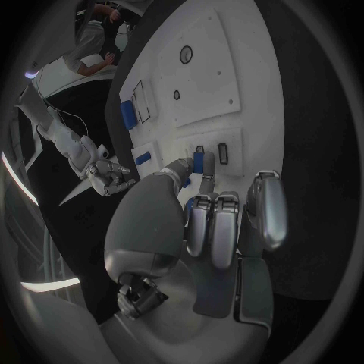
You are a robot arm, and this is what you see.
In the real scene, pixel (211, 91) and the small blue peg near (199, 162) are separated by 7.3 cm, point to point.
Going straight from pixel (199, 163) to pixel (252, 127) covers 7.6 cm.
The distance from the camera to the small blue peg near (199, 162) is 13.1 cm.
